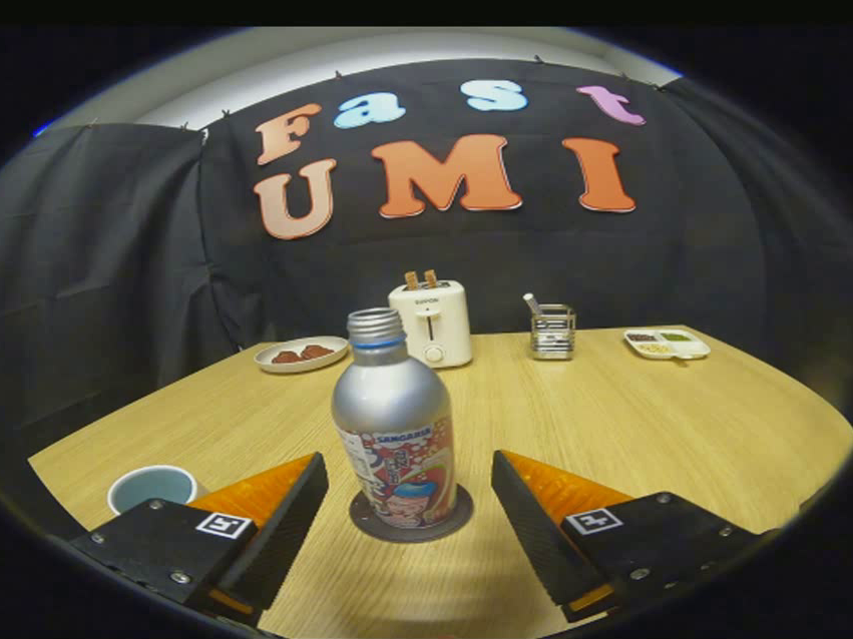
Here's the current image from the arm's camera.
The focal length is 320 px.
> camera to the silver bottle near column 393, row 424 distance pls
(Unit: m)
Roughly 0.171 metres.
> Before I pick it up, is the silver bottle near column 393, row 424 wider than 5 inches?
No.
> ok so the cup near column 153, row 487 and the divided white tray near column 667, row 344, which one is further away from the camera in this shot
The divided white tray.
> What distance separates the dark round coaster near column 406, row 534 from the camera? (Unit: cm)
Roughly 20.6 centimetres.
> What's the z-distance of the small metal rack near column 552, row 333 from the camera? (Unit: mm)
Roughly 539 millimetres.
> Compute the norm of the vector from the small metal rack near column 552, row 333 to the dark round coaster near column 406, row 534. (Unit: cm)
Roughly 46.9 centimetres.
